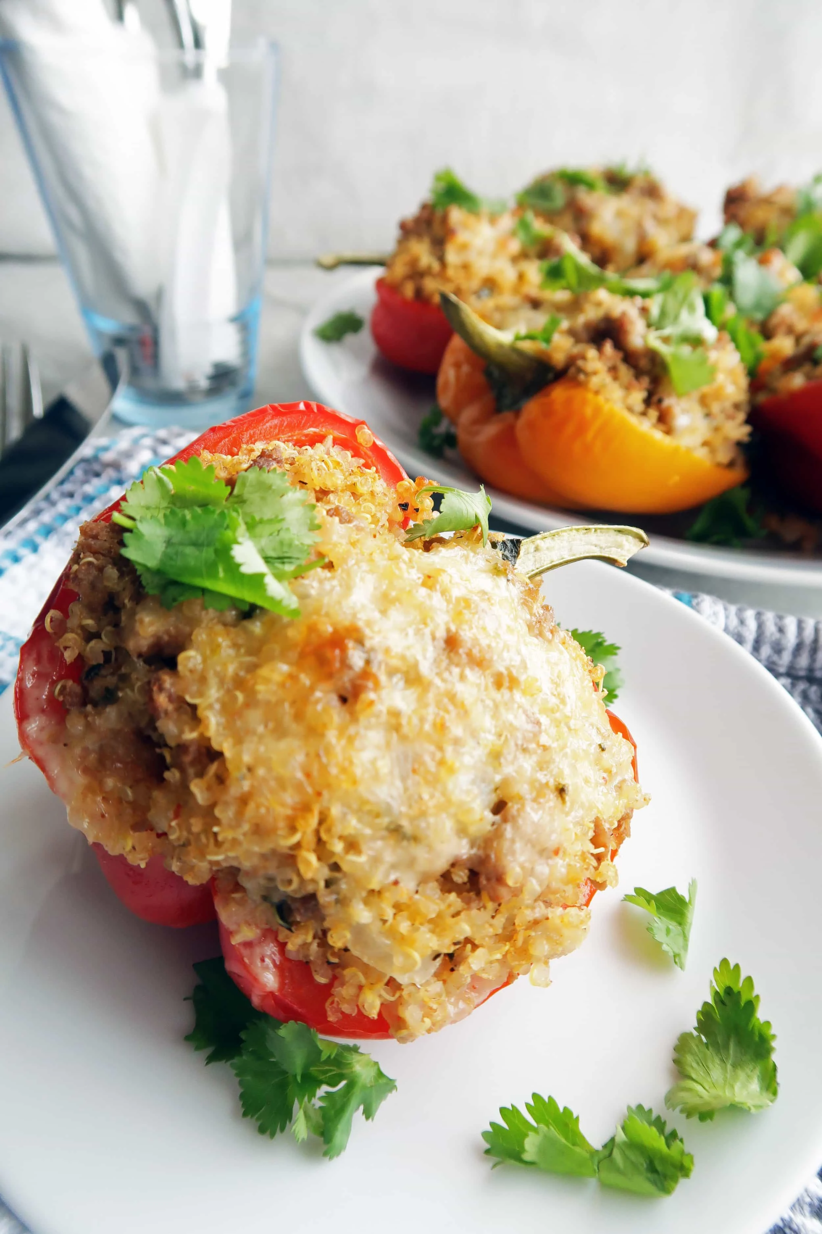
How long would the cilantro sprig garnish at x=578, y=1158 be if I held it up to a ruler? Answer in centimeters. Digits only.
3.3
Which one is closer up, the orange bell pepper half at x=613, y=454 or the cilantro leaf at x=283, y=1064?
cilantro leaf
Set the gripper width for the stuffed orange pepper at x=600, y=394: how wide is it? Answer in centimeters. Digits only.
8.6
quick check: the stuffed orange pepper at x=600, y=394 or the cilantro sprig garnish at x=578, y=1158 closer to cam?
cilantro sprig garnish
